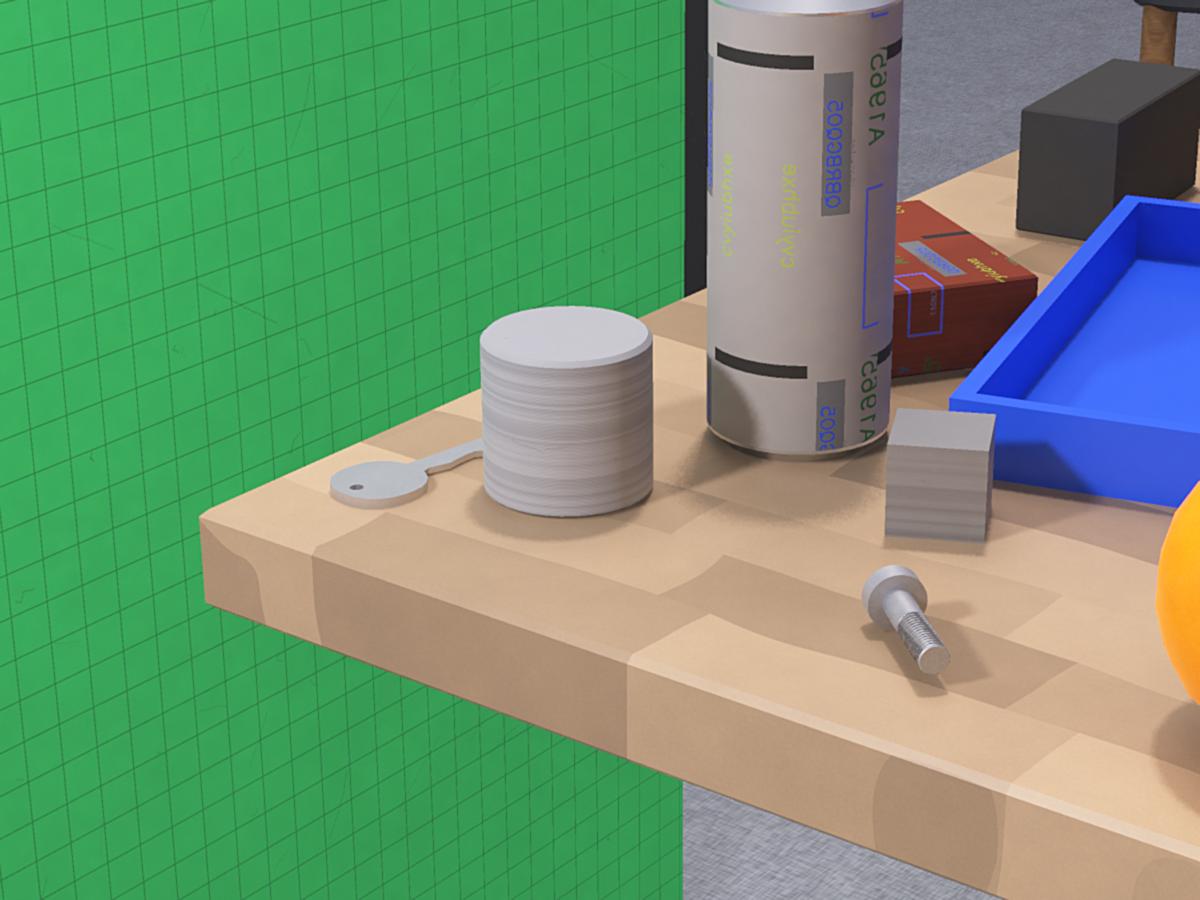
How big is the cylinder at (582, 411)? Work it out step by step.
Physical span ~ 4.6 cm
Edges: (482, 413), (652, 411)
Apparent span = sqrt((652 - 482)**2 + (413 - 411)**2) = 170 px
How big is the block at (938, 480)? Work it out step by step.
Physical span ~ 3.5 cm
Edges: (935, 539), (943, 411)
Apparent span = sqrt((943 - 935)**2 + (539 - 411)**2) = 128 px
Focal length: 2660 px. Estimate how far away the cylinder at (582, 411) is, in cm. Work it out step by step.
Depth = focal length * physical span / apparent span = 2660 * 4.6 / 170 = 72.0 cm
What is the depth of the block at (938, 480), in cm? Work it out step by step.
Depth = focal length * physical span / apparent span = 2660 * 3.5 / 128 = 72.7 cm
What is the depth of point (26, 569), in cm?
115.9
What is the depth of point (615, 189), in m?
1.437
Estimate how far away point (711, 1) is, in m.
0.722
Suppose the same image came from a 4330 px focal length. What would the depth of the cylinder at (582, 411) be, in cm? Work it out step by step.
Depth = focal length * physical span / apparent span = 4330 * 4.6 / 170 = 117.2 cm
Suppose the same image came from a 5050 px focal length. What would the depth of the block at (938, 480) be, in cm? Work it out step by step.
Depth = focal length * physical span / apparent span = 5050 * 3.5 / 128 = 138.1 cm
